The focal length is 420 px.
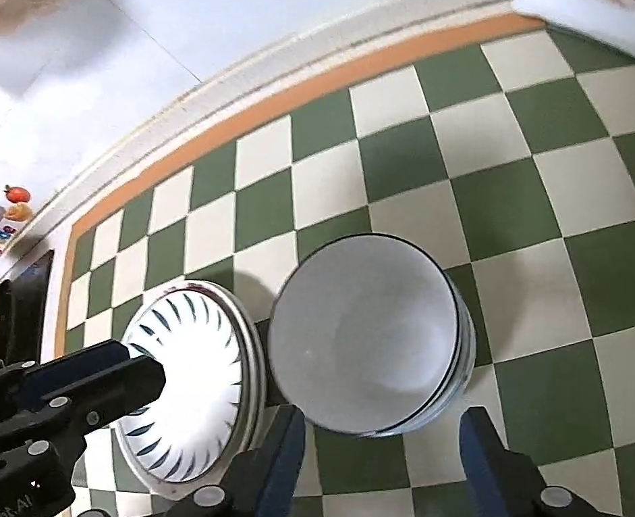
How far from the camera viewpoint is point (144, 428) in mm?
382

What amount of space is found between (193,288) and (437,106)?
0.966ft

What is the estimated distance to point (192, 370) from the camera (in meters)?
0.401

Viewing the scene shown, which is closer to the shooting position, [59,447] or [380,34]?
[59,447]

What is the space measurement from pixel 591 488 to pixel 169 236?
516mm

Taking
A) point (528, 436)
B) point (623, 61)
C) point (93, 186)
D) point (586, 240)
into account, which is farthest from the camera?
point (93, 186)

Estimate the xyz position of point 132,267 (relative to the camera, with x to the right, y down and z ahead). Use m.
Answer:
(-0.255, 0.006, 0.534)

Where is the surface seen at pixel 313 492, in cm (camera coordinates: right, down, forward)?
(-0.8, 19.0, 30.4)

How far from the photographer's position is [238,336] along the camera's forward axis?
340 millimetres

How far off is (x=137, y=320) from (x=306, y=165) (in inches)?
9.57

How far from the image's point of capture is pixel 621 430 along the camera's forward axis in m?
0.209

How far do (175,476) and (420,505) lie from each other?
224mm

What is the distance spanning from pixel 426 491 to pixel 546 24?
1.552 feet

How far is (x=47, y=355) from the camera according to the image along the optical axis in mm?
609

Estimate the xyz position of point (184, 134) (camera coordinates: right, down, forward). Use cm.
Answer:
(-20.2, -18.6, 58.5)

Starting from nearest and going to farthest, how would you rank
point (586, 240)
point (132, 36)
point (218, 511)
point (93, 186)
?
point (218, 511)
point (586, 240)
point (132, 36)
point (93, 186)

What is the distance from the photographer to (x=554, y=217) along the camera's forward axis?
0.287m

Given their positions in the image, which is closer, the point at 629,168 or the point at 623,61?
the point at 629,168

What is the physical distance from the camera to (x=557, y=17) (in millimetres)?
335

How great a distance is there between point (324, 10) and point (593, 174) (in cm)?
35.6

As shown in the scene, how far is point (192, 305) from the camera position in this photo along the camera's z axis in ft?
1.303

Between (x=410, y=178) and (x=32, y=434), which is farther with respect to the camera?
(x=410, y=178)

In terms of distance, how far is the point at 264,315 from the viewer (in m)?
0.390
